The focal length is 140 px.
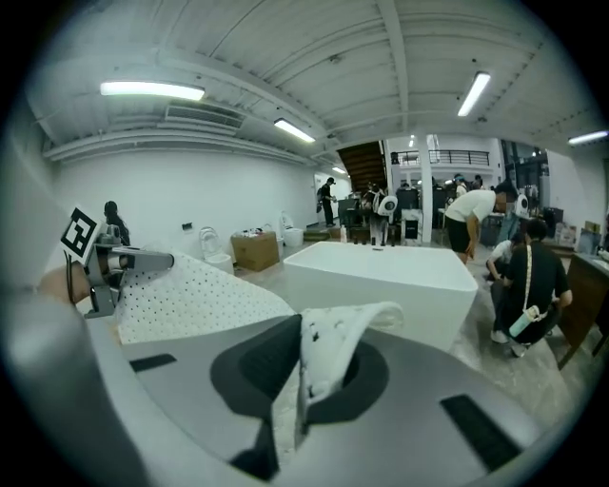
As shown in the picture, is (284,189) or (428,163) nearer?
(428,163)

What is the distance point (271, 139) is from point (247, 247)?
278.8cm

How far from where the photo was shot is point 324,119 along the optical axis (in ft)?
8.353

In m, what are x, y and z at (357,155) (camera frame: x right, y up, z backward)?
(1.675, 2.940, -4.163)

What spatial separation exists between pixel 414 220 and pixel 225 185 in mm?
4220

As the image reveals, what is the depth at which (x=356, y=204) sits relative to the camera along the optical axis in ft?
13.238

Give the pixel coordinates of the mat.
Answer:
(189, 295)

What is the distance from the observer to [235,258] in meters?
3.047

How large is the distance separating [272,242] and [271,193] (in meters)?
1.715

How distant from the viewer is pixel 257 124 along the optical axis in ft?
7.754

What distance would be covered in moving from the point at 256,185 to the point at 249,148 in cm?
90.6

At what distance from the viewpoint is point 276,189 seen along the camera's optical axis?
3.948 metres

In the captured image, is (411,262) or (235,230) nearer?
(411,262)

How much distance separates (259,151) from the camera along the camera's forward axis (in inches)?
123.27

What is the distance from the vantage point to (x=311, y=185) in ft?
17.592

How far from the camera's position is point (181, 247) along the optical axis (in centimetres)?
212.0

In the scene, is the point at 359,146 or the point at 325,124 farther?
the point at 359,146

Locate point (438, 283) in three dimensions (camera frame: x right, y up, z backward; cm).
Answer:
(79.8, -24.0, -67.5)
